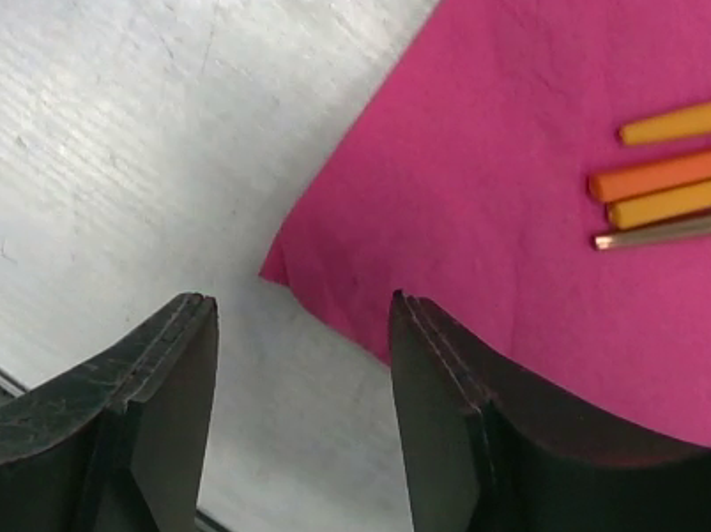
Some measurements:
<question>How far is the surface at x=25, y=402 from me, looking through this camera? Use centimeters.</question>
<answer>~8.5 cm</answer>
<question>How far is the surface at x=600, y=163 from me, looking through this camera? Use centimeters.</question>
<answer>~17.6 cm</answer>
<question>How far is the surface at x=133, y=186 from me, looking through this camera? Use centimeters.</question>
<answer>~16.6 cm</answer>
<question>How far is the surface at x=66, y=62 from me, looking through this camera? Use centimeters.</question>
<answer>~15.6 cm</answer>
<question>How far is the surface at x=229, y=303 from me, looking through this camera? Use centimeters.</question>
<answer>~17.6 cm</answer>
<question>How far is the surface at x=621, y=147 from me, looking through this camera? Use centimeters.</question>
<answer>~17.5 cm</answer>
